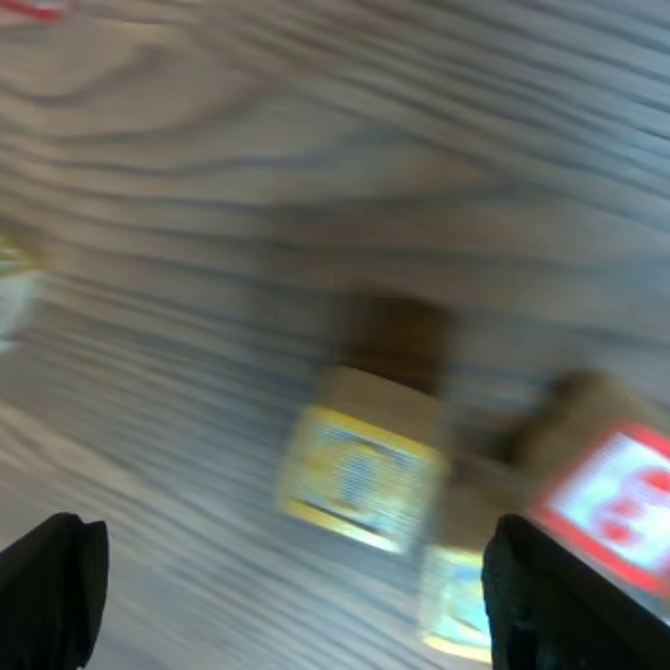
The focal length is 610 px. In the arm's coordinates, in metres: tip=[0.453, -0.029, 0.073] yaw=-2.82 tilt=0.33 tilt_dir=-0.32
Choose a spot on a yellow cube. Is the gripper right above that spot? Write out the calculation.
Yellow cube: at (363, 464)
Where the gripper would land: (323, 432)
Offset right in the picture ≈ 0.009 m
Offset up in the picture ≈ -0.006 m
Picture right, in the arm's axes = (cos(yaw), sin(yaw)) = (cos(-2.82), sin(-2.82)) = (-0.949, -0.316)
Picture up, in the arm's axes = (-sin(yaw), cos(yaw)) = (0.316, -0.949)
Move = offset right × picture right + offset up × picture up = 0.009 × (-0.949, -0.316) + (-0.006) × (0.316, -0.949) = (-0.010, 0.003) m
Goal = tip + move = (0.453, -0.029) + (-0.010, 0.003) = (0.443, -0.026) m
Length of the move = √((-0.010)² + 0.003²) = 0.010 m
Lined up (within 0.02 m)? 0.010 < 0.02, so yes
